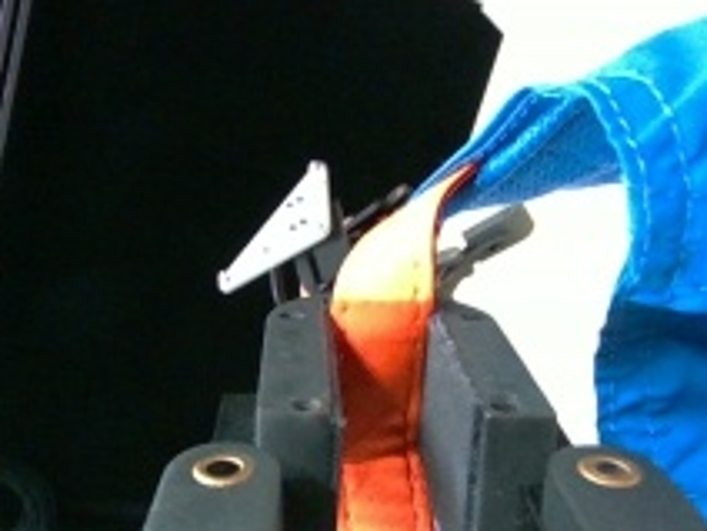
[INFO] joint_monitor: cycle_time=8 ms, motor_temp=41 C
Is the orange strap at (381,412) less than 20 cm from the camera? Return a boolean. true
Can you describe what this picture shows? Dark gripper jaws hold an orange strap that is attached to blue stitched fabric, with a pale metal plate behind them and a black and white background.
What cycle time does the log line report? 8 ms
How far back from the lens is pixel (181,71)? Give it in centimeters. I'd say 116 cm.
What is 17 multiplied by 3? 51
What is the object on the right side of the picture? Blue stitched fabric
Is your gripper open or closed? It is closed on something held between its jaws.
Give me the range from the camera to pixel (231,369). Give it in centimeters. Estimated at 139 cm.
